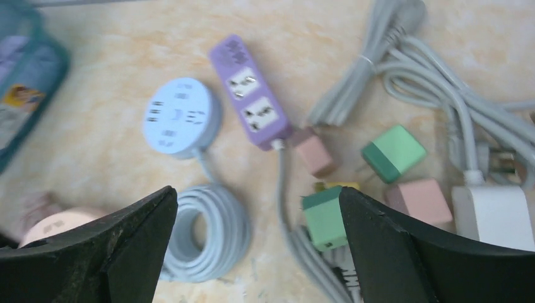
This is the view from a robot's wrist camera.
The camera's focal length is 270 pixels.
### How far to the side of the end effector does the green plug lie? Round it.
Best guess: 5cm to the right.

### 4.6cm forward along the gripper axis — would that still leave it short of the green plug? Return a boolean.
False

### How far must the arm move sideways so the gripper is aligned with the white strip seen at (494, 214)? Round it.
16cm to the right, roughly.

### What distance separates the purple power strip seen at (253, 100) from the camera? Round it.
It's 32cm away.

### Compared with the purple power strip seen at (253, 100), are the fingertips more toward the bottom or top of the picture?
The fingertips are nearer the bottom of the picture than the purple power strip seen at (253, 100).

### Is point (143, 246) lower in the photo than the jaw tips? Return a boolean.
True.

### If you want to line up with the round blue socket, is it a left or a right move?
Looks like left.

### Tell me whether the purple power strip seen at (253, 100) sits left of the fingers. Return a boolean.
True

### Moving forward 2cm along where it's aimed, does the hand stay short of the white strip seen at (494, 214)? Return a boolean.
False

